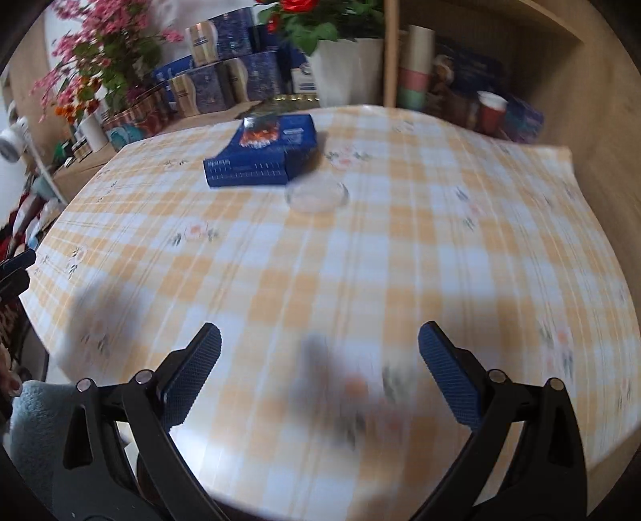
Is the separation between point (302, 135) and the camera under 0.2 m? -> no
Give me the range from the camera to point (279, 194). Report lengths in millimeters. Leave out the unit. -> 280
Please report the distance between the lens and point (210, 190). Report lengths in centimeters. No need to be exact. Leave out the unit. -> 30
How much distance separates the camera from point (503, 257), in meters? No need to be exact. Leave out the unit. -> 0.21
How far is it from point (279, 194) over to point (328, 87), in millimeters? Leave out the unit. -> 324
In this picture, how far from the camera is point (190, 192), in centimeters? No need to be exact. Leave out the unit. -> 30
